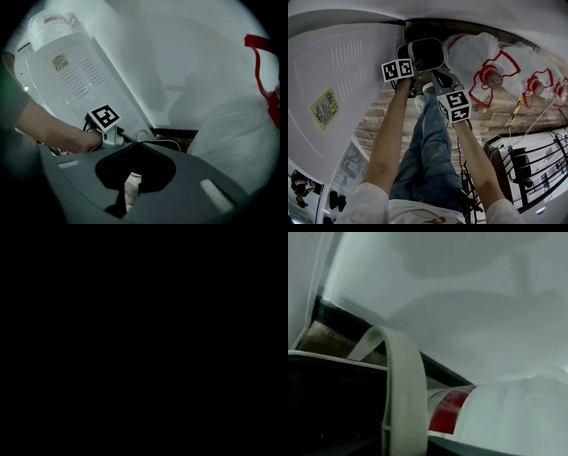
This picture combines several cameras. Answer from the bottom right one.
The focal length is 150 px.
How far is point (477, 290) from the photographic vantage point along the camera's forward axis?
0.215 meters

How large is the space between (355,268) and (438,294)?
0.404ft

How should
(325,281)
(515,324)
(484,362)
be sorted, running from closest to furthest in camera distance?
(325,281) → (515,324) → (484,362)

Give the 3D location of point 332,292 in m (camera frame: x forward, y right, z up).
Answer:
(0.221, -0.155, 0.089)

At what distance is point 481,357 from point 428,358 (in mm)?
125

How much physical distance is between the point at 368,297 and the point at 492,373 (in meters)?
0.367

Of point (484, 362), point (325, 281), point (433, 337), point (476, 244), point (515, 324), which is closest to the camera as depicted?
point (476, 244)

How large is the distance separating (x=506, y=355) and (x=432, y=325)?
18.7 cm

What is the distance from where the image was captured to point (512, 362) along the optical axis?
0.361 metres

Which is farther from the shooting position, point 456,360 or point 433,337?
point 456,360

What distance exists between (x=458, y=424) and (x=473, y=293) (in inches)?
8.19

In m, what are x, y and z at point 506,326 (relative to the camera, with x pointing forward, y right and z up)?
(0.268, 0.139, 0.032)

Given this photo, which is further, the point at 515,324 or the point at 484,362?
the point at 484,362

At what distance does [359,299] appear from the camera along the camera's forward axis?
0.237m

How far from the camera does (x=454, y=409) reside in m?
0.270

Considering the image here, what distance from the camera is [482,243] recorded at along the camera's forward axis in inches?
6.25

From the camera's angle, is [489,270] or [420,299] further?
[420,299]

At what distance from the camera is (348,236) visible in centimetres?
14.9

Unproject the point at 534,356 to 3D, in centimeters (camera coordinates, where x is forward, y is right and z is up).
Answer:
(32.9, 24.6, -2.4)

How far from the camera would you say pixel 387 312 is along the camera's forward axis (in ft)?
0.858

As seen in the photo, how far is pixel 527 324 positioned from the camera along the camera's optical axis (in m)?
0.255

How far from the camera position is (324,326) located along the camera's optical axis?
0.266 m

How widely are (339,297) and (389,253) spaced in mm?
122
